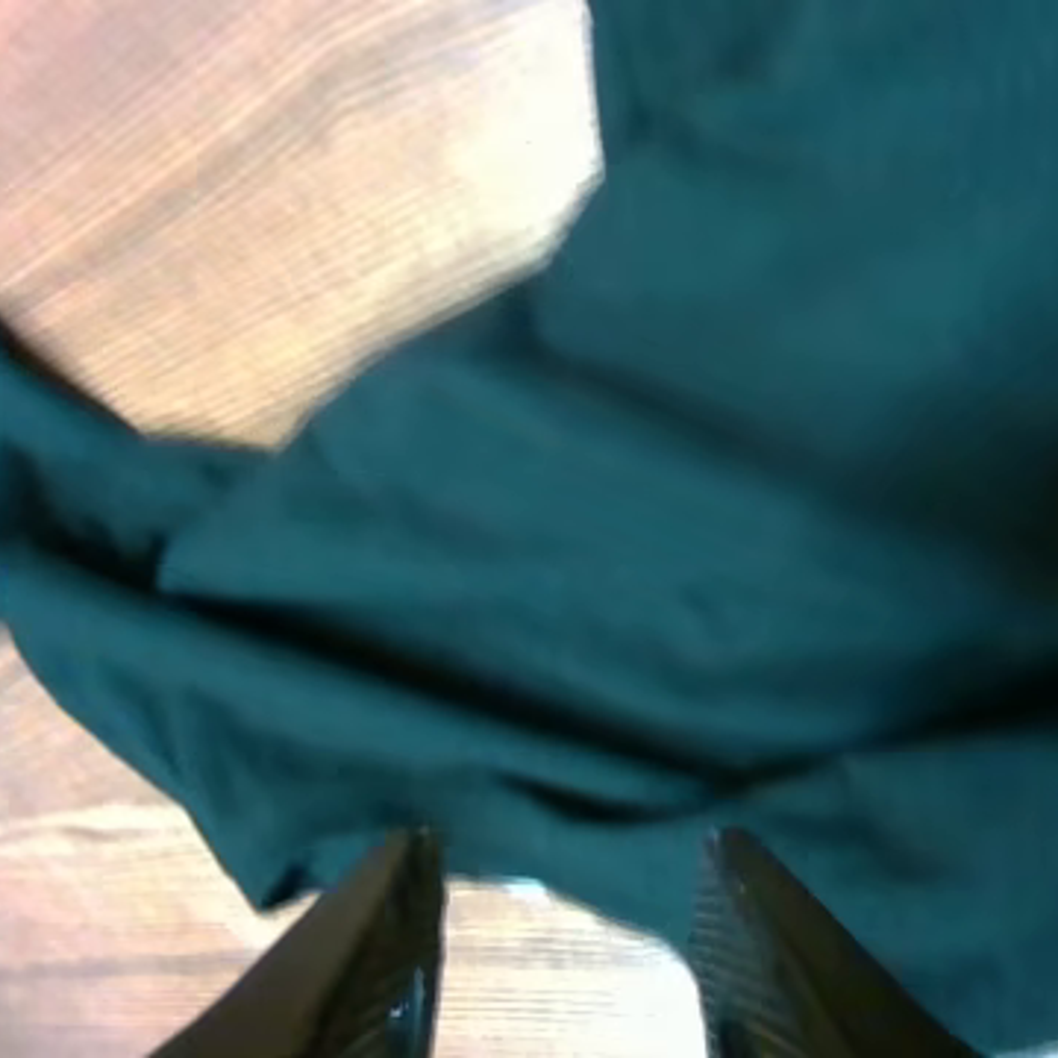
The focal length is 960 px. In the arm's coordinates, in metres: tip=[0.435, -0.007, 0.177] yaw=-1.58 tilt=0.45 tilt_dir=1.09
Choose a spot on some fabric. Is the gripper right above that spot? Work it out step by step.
Fabric: at (915, 530)
Where the gripper would land: (813, 542)
Error right in the picture ≈ 0.023 m
Error up in the picture ≈ 0.005 m
Picture right, in the arm's axes = (cos(yaw), sin(yaw)) = (cos(-1.58), sin(-1.58)) = (-0.009, -1.000)
Picture up, in the arm's axes = (-sin(yaw), cos(yaw)) = (1.000, -0.009)
Move = error right × picture right + error up × picture up = 0.023 × (-0.009, -1.000) + 0.005 × (1.000, -0.009) = (0.005, -0.023) m
New position = tip + move = (0.435, -0.007) + (0.005, -0.023) = (0.440, -0.030) m
Distance to move = √(0.005² + (-0.023)²) = 0.024 m
Lined up (within 0.02 m)? 0.024 ≥ 0.02, so no
